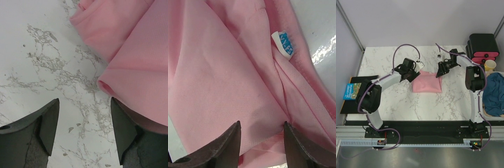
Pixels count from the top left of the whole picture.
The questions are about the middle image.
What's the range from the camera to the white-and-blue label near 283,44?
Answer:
142 millimeters.
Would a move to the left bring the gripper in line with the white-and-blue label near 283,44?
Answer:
No.
